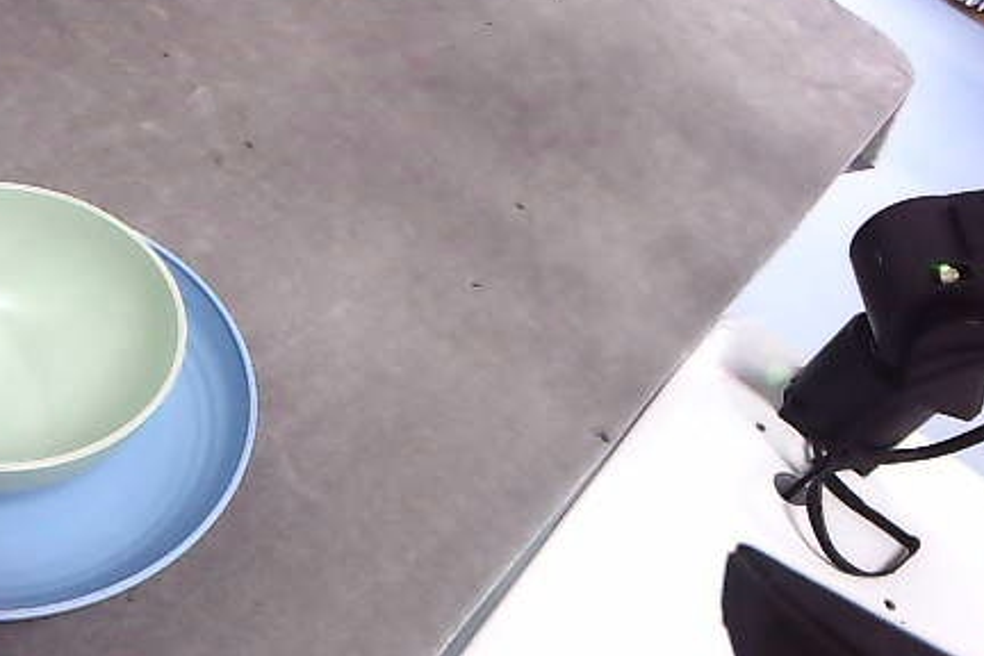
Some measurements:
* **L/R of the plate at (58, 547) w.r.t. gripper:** Left.
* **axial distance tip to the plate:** 23.7 cm.
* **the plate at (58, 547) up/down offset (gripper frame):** Down by 14.5 cm.
